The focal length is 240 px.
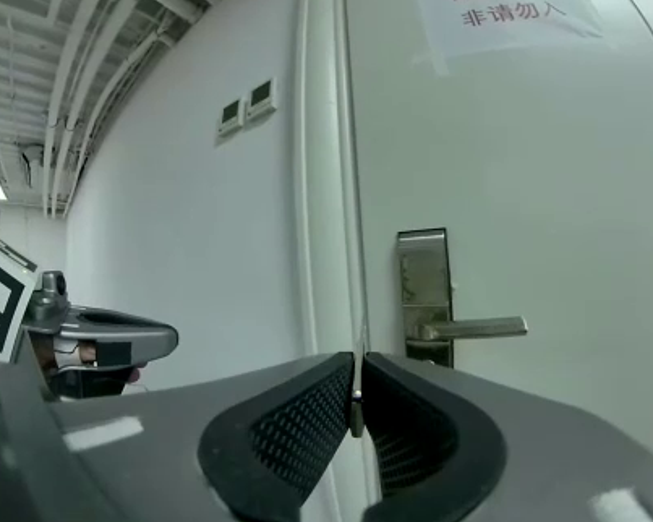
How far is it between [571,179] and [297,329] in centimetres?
48.8

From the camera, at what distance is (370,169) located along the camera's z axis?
35.5 centimetres

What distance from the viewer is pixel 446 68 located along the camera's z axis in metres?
0.278

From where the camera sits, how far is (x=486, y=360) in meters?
0.277

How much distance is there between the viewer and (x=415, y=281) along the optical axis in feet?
1.044

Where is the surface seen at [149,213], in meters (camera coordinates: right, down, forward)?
(-0.664, -0.165, 0.823)

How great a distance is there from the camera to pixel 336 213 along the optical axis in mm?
385

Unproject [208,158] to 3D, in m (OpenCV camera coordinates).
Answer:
(-0.322, -0.267, 0.602)

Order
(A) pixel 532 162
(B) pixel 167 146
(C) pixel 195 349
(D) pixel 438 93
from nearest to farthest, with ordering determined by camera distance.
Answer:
(A) pixel 532 162, (D) pixel 438 93, (C) pixel 195 349, (B) pixel 167 146

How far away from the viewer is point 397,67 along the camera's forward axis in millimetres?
319

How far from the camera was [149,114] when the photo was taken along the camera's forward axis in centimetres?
92.2

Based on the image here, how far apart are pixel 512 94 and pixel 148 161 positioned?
119.1 centimetres

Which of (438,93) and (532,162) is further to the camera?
(438,93)

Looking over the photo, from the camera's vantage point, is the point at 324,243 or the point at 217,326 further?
the point at 217,326

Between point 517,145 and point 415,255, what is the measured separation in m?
0.207

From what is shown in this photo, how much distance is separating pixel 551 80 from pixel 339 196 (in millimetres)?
370

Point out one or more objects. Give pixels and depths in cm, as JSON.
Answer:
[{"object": "lock plate", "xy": [425, 294], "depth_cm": 31.1}, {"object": "key", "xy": [355, 412], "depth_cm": 10.5}]

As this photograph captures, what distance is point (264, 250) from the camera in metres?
0.485
